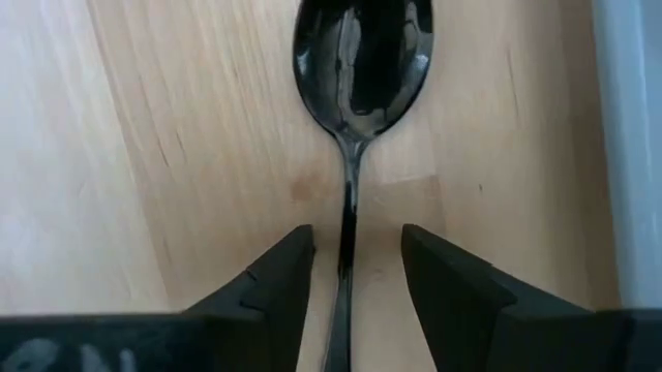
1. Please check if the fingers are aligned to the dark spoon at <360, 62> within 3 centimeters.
no
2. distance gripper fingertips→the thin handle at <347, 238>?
7 millimeters
